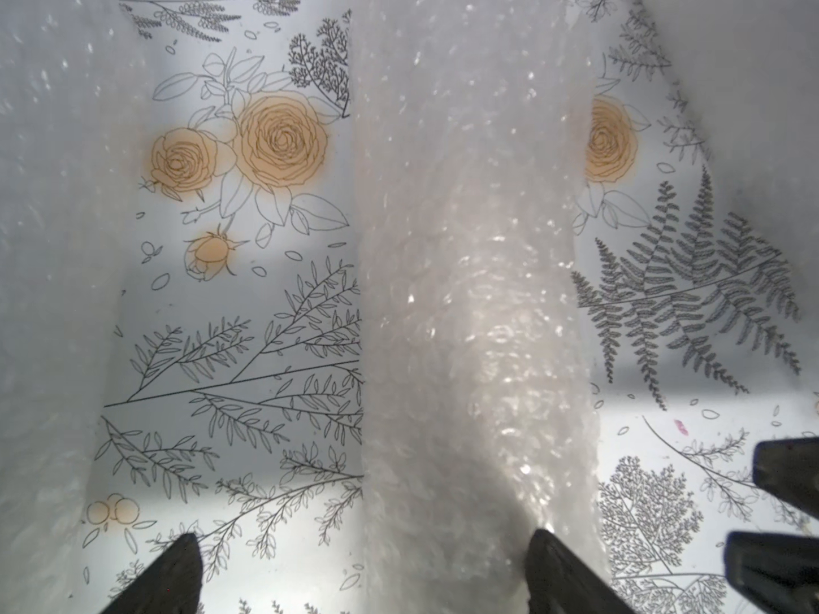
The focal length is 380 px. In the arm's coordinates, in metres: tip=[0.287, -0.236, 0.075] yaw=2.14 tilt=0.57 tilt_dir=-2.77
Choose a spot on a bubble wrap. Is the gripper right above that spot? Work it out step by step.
Bubble wrap: pixel (449, 357)
Spot straight below the gripper: (340, 479)
Error right in the picture ≈ 0.025 m
Error up in the picture ≈ 0.045 m
Picture right, in the arm's axes = (cos(yaw), sin(yaw)) = (cos(2.14), sin(2.14)) = (-0.539, 0.842)
Picture up, in the arm's axes = (-sin(yaw), cos(yaw)) = (-0.842, -0.539)
Move = error right × picture right + error up × picture up = 0.025 × (-0.539, 0.842) + 0.045 × (-0.842, -0.539) = (-0.051, -0.003) m
New position = tip + move = (0.287, -0.236) + (-0.051, -0.003) = (0.236, -0.239) m
Distance to move = √((-0.051)² + (-0.003)²) = 0.051 m
Lined up (within 0.02 m)? 0.051 ≥ 0.02, so no
